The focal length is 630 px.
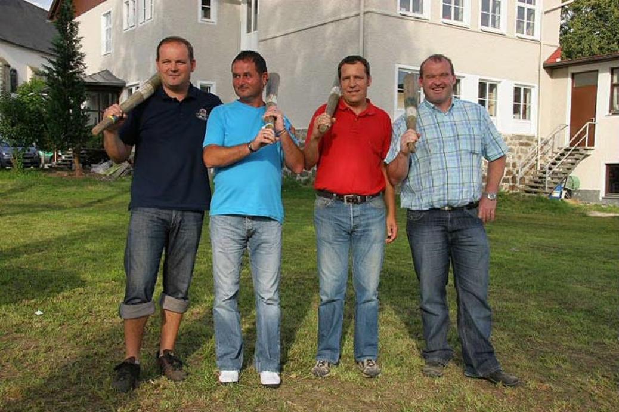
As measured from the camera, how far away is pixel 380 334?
5.32 metres

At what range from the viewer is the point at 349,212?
13.9 feet

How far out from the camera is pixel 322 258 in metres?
4.36

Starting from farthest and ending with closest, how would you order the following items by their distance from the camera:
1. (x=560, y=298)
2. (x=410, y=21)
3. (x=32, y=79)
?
(x=32, y=79) → (x=410, y=21) → (x=560, y=298)

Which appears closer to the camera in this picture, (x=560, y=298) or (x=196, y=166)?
(x=196, y=166)

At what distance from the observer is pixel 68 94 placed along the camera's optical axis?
2277cm

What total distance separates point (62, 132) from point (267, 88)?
808 inches

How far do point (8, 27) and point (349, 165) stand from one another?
182ft

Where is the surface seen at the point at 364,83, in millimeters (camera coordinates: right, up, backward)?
(365, 821, -4234)

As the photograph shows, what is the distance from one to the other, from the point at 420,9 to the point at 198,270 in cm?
1452

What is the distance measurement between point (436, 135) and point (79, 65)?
21675 mm

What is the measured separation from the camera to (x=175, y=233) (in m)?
4.11

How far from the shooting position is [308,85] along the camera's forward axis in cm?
2105

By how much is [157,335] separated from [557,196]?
19.6 metres

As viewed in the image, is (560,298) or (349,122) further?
(560,298)

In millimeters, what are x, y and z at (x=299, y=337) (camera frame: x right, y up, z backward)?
(-81, -1079, -5188)

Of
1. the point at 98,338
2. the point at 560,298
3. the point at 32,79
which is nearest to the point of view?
the point at 98,338

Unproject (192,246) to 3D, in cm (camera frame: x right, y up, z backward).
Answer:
(-77, -27, -416)

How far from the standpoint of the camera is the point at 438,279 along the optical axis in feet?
14.4

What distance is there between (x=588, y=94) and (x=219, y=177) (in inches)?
856

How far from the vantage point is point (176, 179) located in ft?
13.3

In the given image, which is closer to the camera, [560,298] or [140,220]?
[140,220]

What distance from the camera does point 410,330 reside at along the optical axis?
5.48 m
